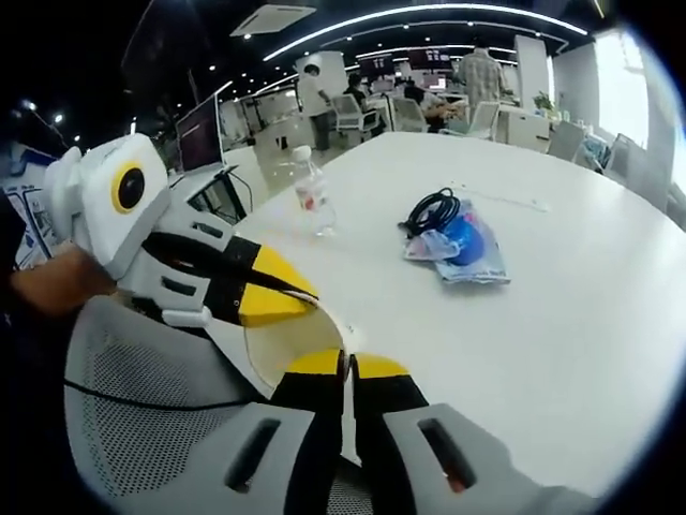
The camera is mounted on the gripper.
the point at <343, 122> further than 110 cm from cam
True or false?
true
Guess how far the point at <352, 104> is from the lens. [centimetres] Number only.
245.5
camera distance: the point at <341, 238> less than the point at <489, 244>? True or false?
false
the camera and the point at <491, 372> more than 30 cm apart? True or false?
false
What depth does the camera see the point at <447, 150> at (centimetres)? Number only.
73.2
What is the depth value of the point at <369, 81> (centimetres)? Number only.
280.6
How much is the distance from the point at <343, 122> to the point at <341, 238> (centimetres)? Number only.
289.5
